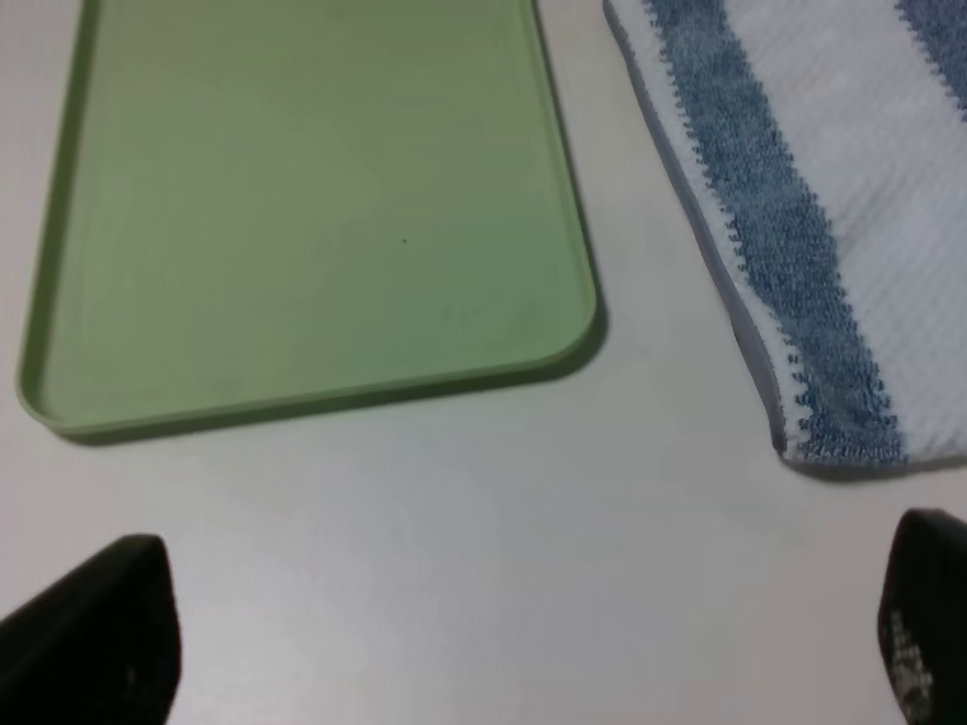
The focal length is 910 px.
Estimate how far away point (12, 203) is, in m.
0.485
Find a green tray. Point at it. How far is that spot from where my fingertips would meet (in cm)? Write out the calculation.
Where the fingertips would meet: pixel (517, 593), depth ≈ 12.4 cm
Green tray: pixel (313, 204), depth ≈ 46.7 cm
Ahead = object depth - fingertip depth = 46.7 - 12.4 = 34.3 cm
Right of the fingertips ≈ -9.4 cm
Down from the fingertips ≈ -11.5 cm
Total distance = sqrt(ahead^2 + right^2 + down^2) = sqrt(34.3^2 + (-9.4)^2 + (-11.5)^2) = 37.4 cm
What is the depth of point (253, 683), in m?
0.349
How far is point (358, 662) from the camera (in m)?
0.350
